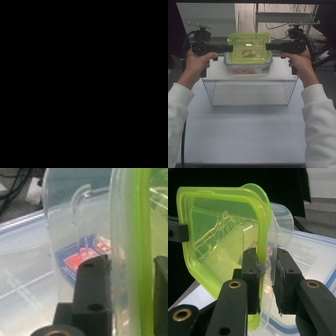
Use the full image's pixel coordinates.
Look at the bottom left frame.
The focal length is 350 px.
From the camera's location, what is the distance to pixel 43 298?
17.0cm

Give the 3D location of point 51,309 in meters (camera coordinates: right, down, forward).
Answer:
(-0.015, 0.028, 0.167)

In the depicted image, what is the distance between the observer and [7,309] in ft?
0.531

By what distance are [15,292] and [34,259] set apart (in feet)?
0.075

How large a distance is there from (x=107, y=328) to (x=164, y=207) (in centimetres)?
10.5

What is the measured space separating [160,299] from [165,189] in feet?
0.287

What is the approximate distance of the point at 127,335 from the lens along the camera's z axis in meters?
0.110

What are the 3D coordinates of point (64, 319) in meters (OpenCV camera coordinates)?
(-0.005, 0.017, 0.088)

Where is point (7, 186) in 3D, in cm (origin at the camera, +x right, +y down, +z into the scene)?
(-40.7, -34.5, 195.8)

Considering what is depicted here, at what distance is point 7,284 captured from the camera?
17.1cm

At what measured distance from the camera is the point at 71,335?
76 millimetres

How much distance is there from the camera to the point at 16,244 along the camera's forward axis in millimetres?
189

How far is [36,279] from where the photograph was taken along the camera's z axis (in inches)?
6.99

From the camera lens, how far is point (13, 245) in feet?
0.615

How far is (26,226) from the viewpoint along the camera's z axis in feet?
0.648
